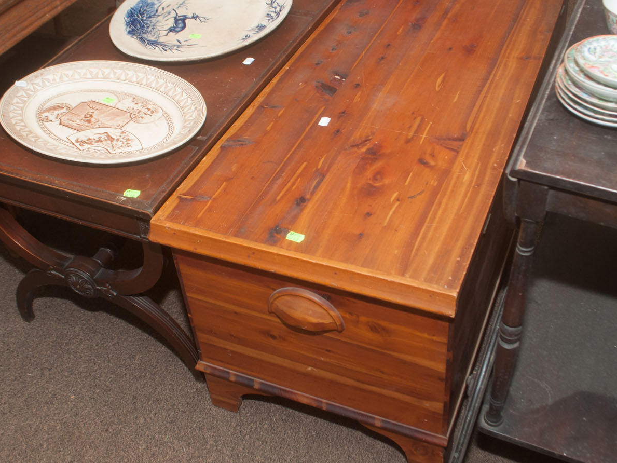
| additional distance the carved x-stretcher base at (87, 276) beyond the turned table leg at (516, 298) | 1.2 ft. |
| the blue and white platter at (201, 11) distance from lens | 7.4 ft. |
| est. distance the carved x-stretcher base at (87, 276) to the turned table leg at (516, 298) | 2.6 ft. |
